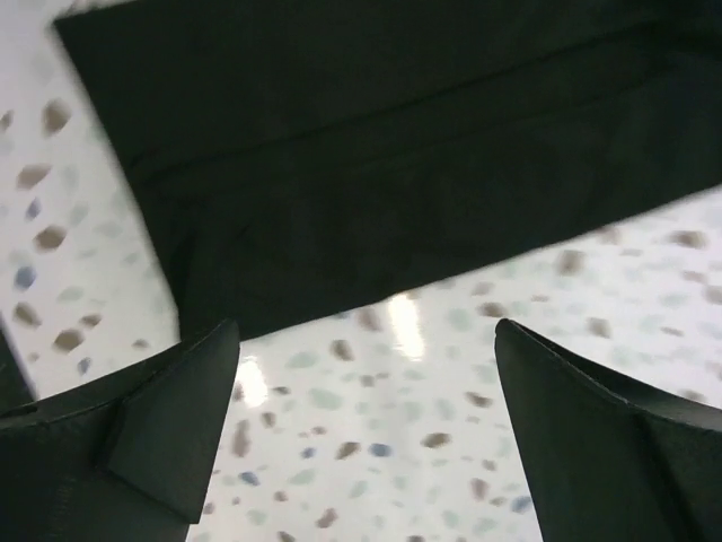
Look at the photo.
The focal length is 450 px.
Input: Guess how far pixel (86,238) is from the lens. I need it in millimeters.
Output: 293mm
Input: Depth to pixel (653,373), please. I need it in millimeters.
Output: 370mm
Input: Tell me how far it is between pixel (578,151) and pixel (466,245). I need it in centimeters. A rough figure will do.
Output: 11cm
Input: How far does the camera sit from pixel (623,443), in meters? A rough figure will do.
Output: 0.08m
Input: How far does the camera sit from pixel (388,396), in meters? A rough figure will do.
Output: 0.34m
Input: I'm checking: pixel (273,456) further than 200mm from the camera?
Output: yep
